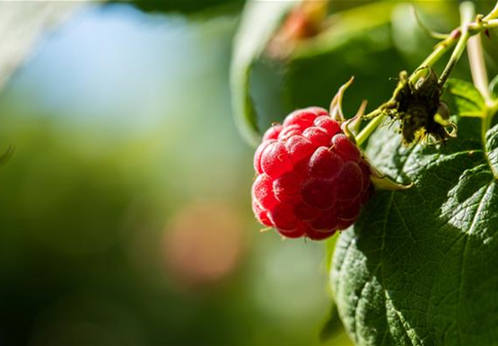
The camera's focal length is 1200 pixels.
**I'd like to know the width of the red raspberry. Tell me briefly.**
That'd be about 0.02 metres.

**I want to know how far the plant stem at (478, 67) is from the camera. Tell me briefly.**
Depth: 0.21 metres.

